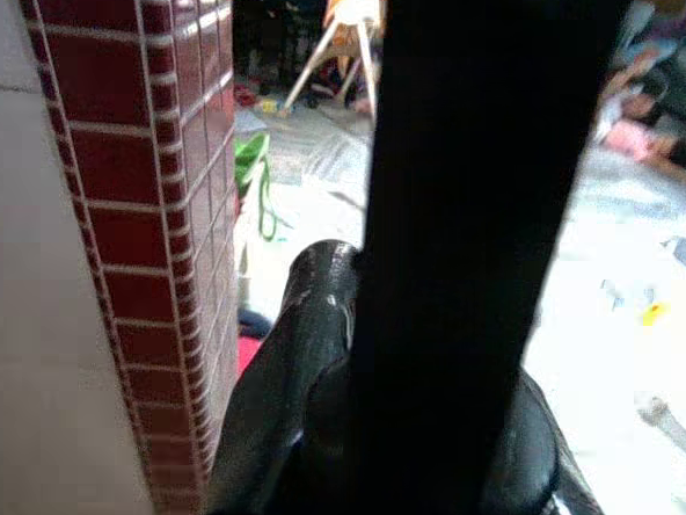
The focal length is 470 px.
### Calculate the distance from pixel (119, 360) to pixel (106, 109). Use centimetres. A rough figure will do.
21

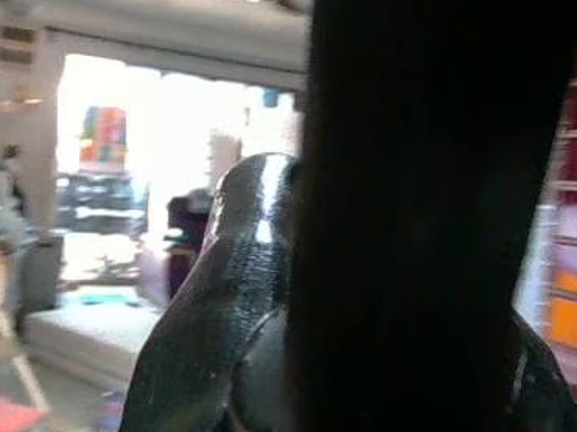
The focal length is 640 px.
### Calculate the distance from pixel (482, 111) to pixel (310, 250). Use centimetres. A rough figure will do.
2

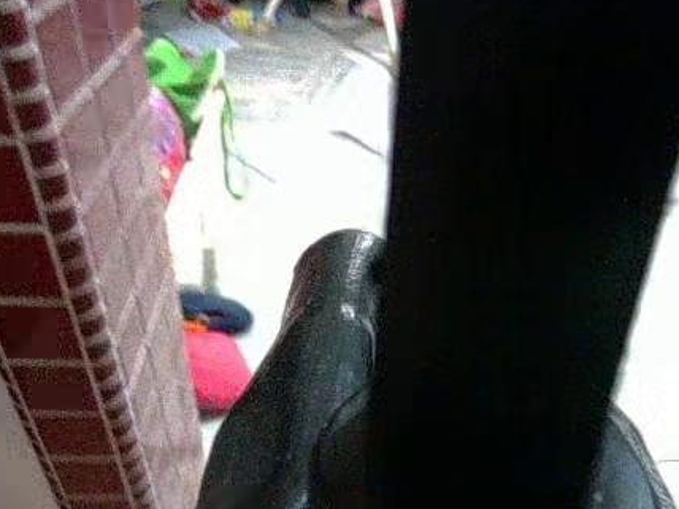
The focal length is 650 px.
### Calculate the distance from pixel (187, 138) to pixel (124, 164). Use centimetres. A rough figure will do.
45

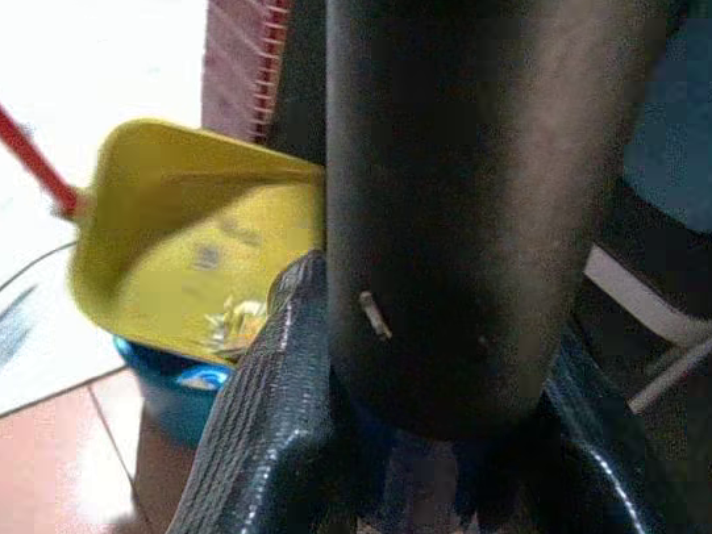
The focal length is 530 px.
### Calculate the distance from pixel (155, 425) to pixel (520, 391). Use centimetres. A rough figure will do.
91

